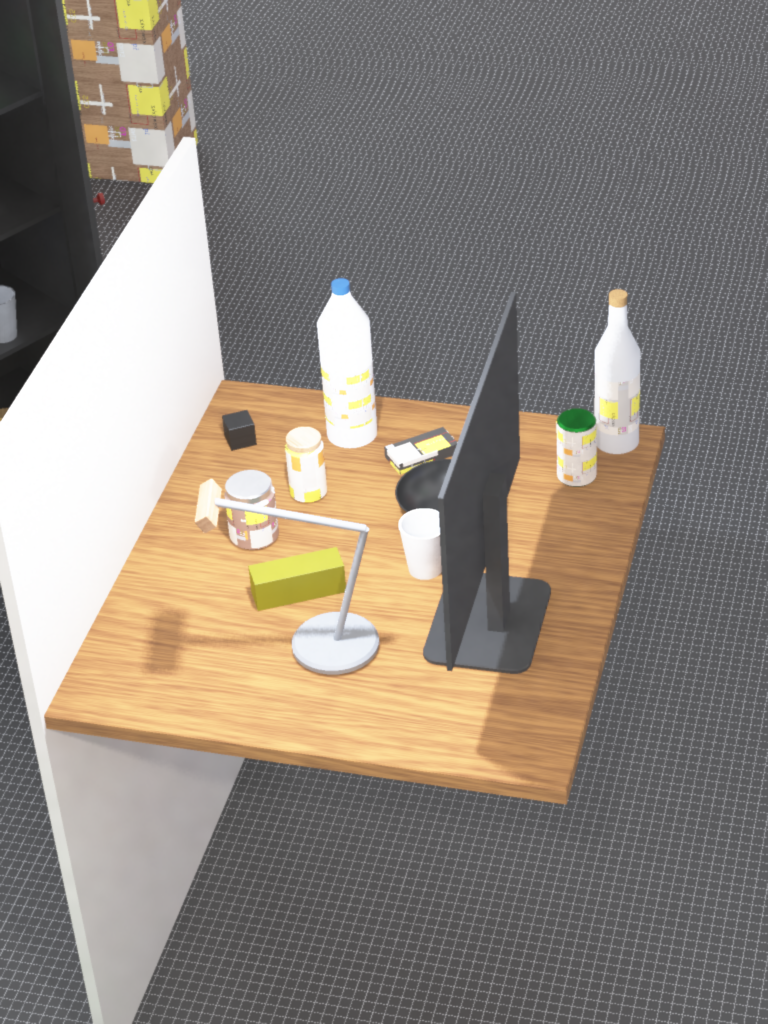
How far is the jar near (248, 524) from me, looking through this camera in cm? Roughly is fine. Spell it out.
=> Three hundred seventy-five centimetres
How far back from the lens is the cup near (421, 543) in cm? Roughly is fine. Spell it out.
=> Three hundred sixty-five centimetres
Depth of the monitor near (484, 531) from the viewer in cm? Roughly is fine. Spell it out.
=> Three hundred forty-six centimetres
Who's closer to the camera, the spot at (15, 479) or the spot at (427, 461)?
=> The spot at (15, 479)
